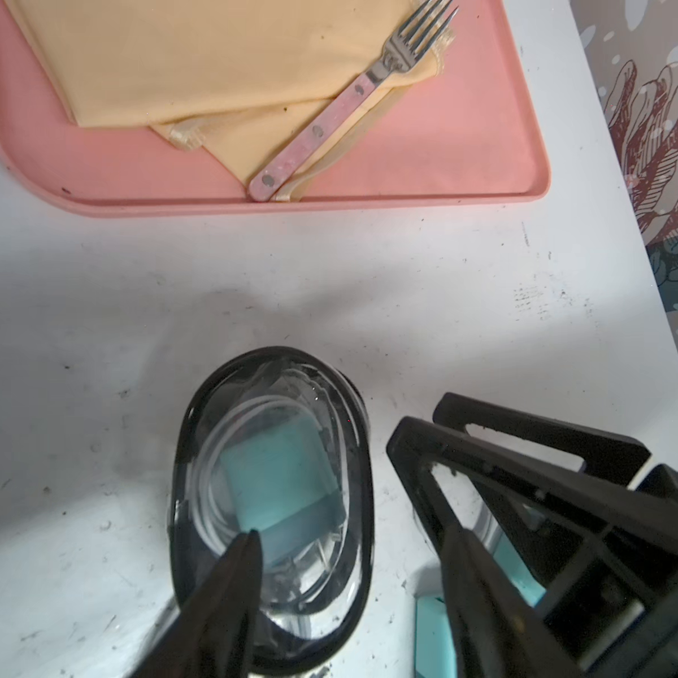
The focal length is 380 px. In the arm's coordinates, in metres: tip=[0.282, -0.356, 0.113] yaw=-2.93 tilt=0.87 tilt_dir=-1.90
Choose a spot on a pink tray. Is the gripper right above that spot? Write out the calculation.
Pink tray: pixel (454, 147)
Spot straight below the gripper: (241, 494)
Gap right in the picture ≈ 0.146 m
Gap up in the picture ≈ 0.229 m
Picture right, in the arm's axes = (cos(yaw), sin(yaw)) = (cos(-2.93), sin(-2.93)) = (-0.978, -0.210)
Picture up, in the arm's axes = (-sin(yaw), cos(yaw)) = (0.210, -0.978)
Move = gap right × picture right + gap up × picture up = 0.146 × (-0.978, -0.210) + 0.229 × (0.210, -0.978) = (-0.095, -0.255) m
Target = tip + move = (0.282, -0.356) + (-0.095, -0.255) = (0.187, -0.611) m
Distance to move = √((-0.095)² + (-0.255)²) = 0.272 m
Lined up (within 0.02 m)? 0.272 ≥ 0.02, so no
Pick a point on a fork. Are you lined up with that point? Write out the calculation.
Fork: pixel (413, 38)
Spot straight below the gripper: (241, 494)
Gap right in the picture ≈ 0.097 m
Gap up in the picture ≈ 0.287 m
Picture right, in the arm's axes = (cos(yaw), sin(yaw)) = (cos(-2.93), sin(-2.93)) = (-0.978, -0.210)
Picture up, in the arm's axes = (-sin(yaw), cos(yaw)) = (0.210, -0.978)
Move = gap right × picture right + gap up × picture up = 0.097 × (-0.978, -0.210) + 0.287 × (0.210, -0.978) = (-0.035, -0.301) m
Target = tip + move = (0.282, -0.356) + (-0.035, -0.301) = (0.247, -0.657) m
Distance to move = √((-0.035)² + (-0.301)²) = 0.303 m
Lined up (within 0.02 m)? 0.303 ≥ 0.02, so no
